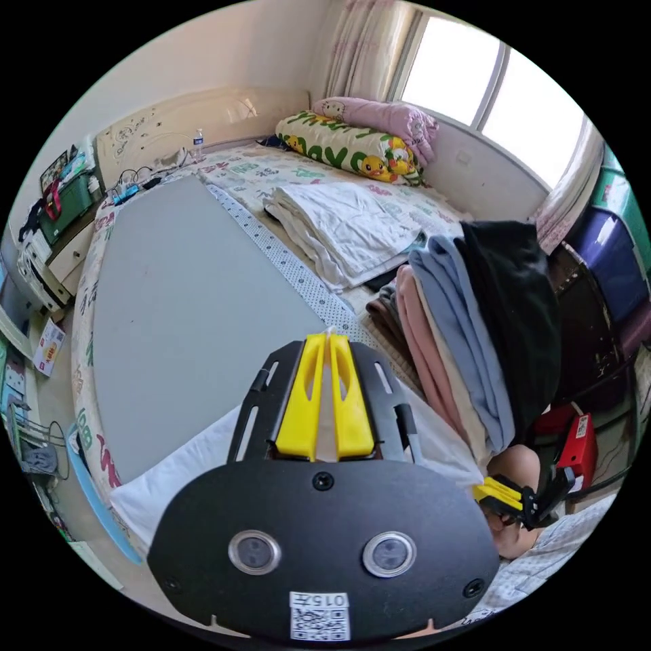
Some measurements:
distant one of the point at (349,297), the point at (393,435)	the point at (349,297)
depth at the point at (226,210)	44.5 cm
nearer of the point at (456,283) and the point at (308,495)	the point at (308,495)
